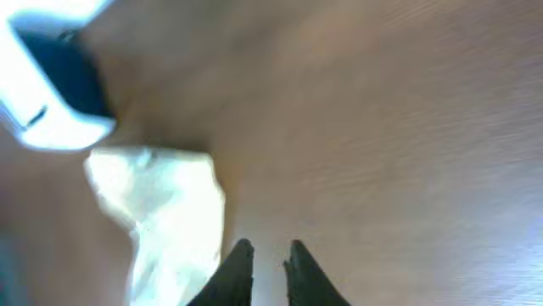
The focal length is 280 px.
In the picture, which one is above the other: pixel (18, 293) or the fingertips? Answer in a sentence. In the picture, the fingertips are above pixel (18, 293).
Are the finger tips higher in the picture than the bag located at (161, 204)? No.
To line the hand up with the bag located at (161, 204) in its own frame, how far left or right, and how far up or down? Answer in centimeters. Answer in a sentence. It's 12.0cm to the left and 10.8cm down in the gripper's frame.
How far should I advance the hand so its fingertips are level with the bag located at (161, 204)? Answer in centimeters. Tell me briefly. 18.0cm from the fingertips.
